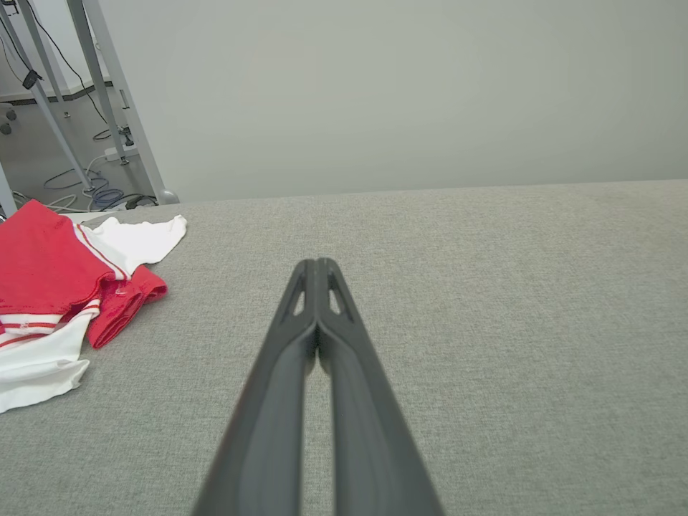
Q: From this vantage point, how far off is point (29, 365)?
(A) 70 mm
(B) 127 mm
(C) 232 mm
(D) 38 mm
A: (C) 232 mm
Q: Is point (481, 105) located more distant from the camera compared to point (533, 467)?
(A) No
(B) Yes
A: (B) Yes
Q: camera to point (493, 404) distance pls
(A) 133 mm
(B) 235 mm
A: (B) 235 mm
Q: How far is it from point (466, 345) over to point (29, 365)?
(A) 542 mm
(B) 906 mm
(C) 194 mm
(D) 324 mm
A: (D) 324 mm
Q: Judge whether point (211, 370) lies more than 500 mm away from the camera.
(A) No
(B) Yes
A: (A) No
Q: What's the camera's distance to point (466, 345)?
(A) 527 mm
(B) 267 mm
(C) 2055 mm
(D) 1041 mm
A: (B) 267 mm
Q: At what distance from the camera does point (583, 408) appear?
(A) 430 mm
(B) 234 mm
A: (B) 234 mm
